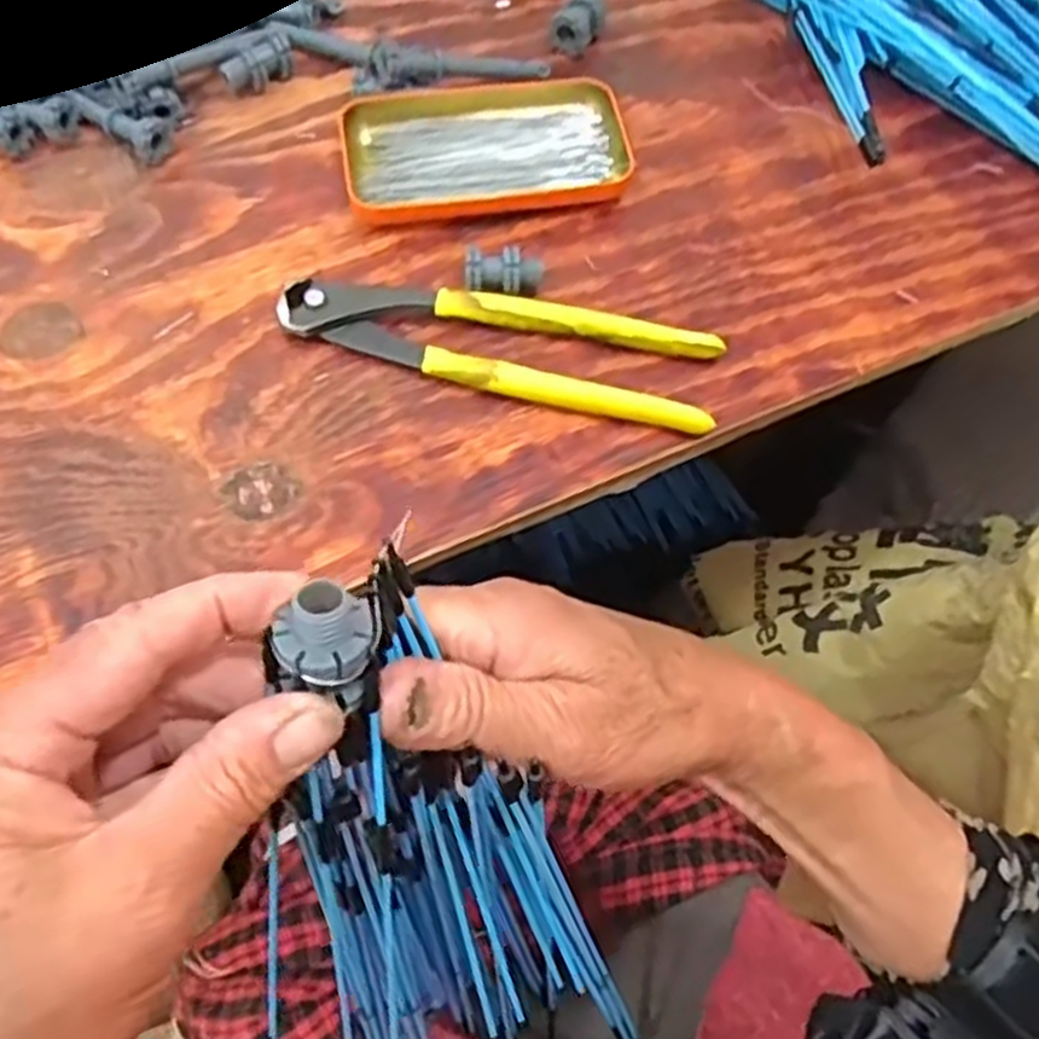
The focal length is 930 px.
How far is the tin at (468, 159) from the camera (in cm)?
48.0
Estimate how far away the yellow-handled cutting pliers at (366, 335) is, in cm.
43.3
